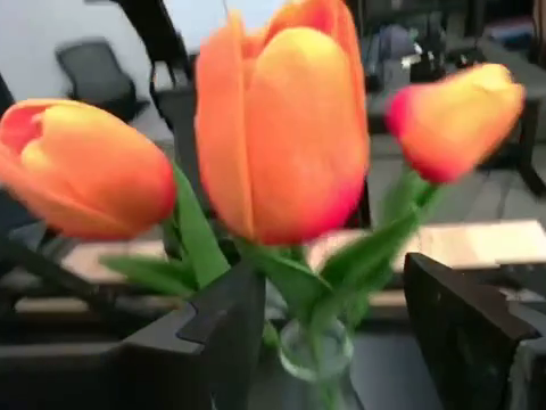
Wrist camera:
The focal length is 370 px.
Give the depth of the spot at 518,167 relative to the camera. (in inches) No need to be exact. Somewhere near 84 in.
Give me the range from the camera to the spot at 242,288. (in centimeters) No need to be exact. Looks like 8 cm.
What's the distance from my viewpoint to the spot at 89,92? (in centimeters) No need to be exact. The spot at 89,92 sits about 317 cm away.
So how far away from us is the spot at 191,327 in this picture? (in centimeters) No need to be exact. Close to 6 cm.
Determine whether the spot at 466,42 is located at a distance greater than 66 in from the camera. No.
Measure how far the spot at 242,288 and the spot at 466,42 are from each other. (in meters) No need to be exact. About 0.91 m apart.
